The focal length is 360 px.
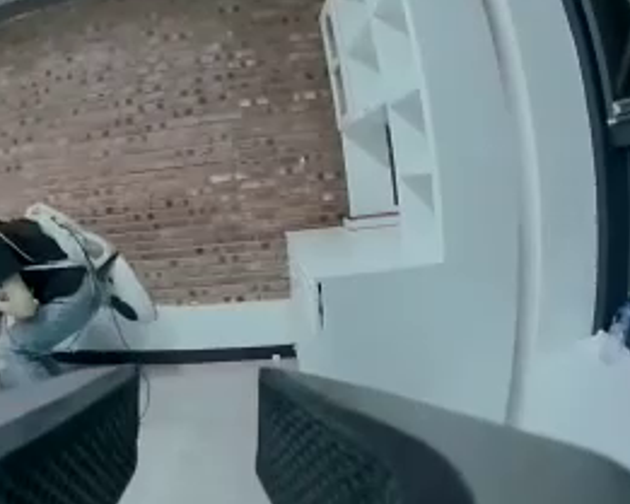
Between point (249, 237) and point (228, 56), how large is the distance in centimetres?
108.0

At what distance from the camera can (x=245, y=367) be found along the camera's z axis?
2106 mm

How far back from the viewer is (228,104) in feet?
6.410

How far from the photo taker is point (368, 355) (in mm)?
1088

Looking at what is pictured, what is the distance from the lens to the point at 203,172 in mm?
2003

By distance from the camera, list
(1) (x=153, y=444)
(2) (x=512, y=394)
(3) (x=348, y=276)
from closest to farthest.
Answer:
(3) (x=348, y=276), (2) (x=512, y=394), (1) (x=153, y=444)

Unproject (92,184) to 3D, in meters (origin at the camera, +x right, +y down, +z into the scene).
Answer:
(-1.319, -0.387, 1.900)

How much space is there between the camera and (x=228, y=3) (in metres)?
1.842

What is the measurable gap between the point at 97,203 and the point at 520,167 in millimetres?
2092

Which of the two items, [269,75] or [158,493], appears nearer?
[158,493]

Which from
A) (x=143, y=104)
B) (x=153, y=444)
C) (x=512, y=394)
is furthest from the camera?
(x=143, y=104)

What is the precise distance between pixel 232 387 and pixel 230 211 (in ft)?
3.199

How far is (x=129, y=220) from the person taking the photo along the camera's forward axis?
6.496 feet

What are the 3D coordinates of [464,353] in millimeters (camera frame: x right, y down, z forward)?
(455, 305, 1139)

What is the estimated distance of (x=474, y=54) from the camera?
987 mm

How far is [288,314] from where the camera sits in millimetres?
2224

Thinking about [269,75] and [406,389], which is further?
[269,75]

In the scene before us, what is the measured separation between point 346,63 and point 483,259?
3.471 feet

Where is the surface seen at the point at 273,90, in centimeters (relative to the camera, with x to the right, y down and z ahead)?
(-20.2, -92.4, 198.3)

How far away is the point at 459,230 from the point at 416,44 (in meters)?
0.526

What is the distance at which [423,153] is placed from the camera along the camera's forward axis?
49.70 inches

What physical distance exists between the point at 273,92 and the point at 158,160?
0.792 metres

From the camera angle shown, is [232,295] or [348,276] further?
[232,295]
